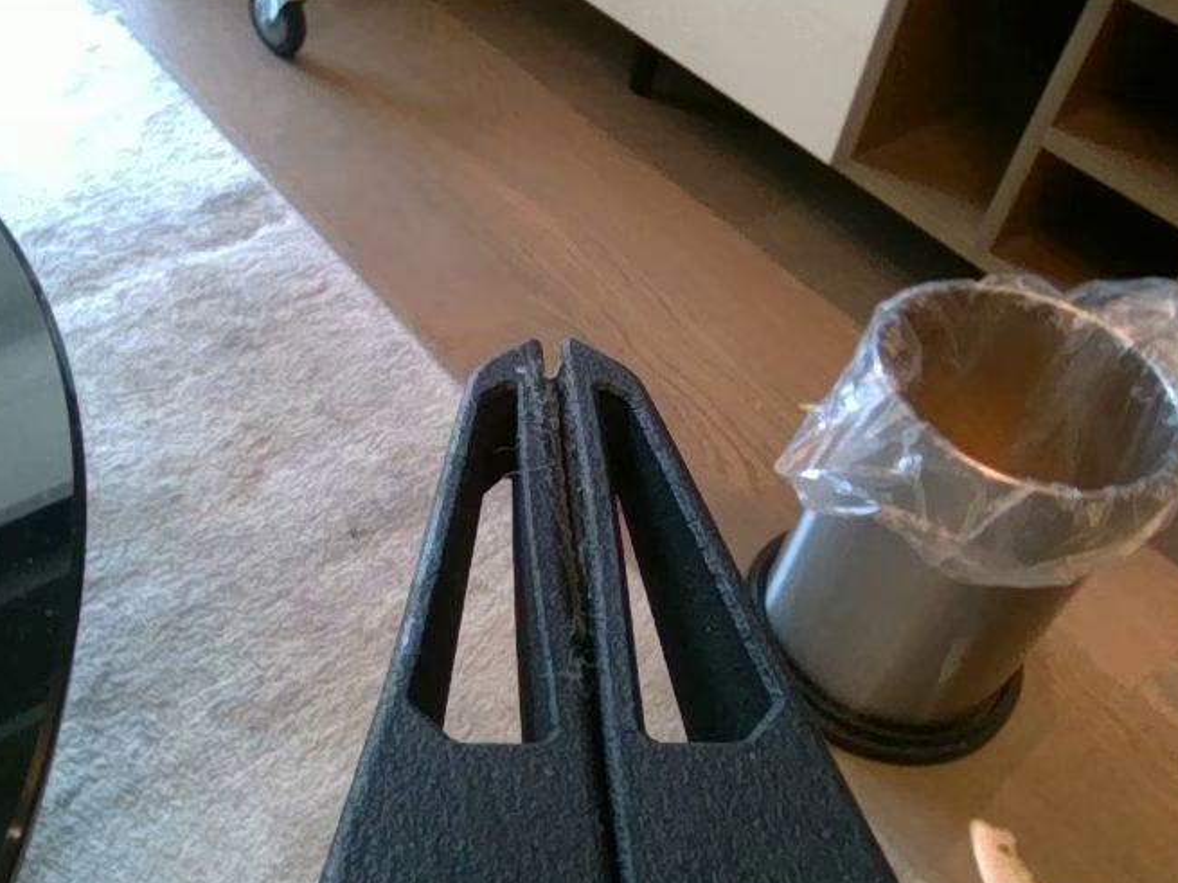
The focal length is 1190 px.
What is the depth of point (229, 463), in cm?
105.4
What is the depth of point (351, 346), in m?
1.169
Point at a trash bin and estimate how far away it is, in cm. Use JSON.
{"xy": [1029, 412], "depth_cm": 83.8}
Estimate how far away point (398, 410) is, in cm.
111.0
